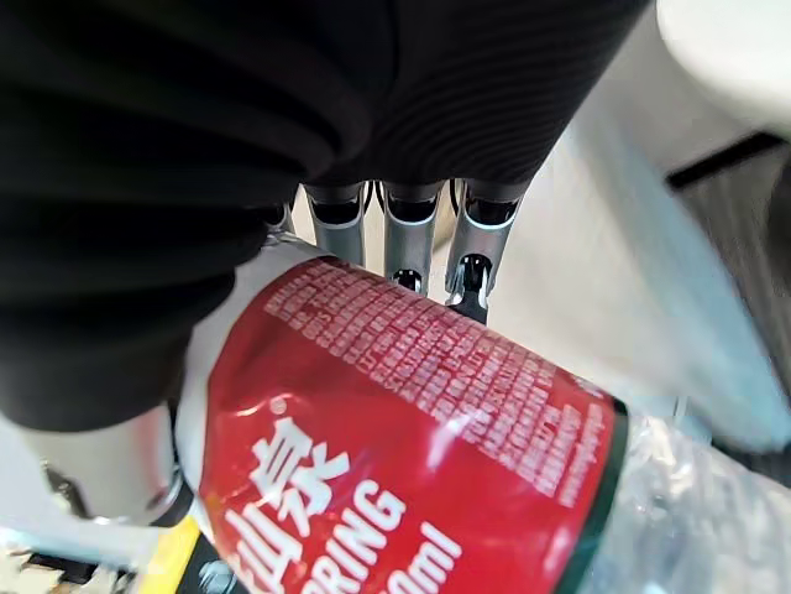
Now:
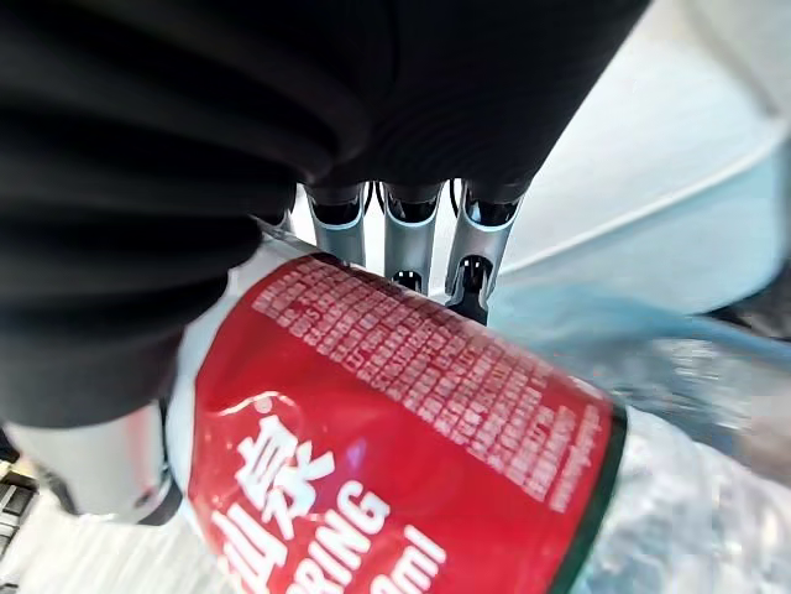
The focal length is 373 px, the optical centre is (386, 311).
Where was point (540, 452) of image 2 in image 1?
moved
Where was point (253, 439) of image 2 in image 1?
moved
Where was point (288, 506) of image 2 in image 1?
moved
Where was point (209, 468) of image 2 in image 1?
moved
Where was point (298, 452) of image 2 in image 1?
moved
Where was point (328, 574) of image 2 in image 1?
moved
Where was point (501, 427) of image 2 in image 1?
moved
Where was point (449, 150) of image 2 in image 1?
on the gripper
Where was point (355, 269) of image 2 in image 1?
on the gripper
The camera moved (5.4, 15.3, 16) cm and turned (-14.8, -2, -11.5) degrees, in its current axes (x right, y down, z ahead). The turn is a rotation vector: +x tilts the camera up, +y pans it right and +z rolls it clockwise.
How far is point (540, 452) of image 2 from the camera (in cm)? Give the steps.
Match in image 1: it moved, so can't triangulate
Depth ≈ 6.6 cm
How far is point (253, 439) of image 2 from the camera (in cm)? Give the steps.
Match in image 1: it moved, so can't triangulate
Depth ≈ 6.8 cm
